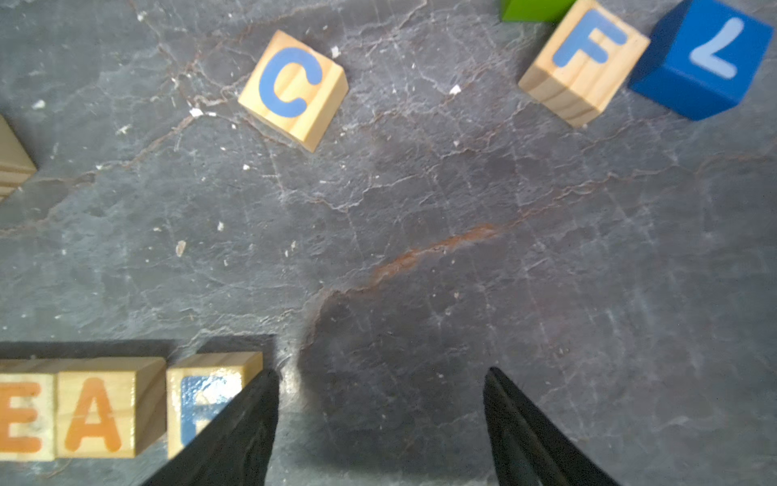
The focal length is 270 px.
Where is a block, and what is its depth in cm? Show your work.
Pixel: (295, 90)
Endpoints: (274, 127), (317, 52)
Size in the image = √((317 − 274)² + (127 − 52)²) = 86 px
Actual size ≈ 3.1 cm
Depth = focal length × actual size / size in the image = 270 × 3.1 / 86 = 9.7 cm
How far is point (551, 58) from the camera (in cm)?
10.0
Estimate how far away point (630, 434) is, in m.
0.11
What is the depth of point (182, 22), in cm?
12.1
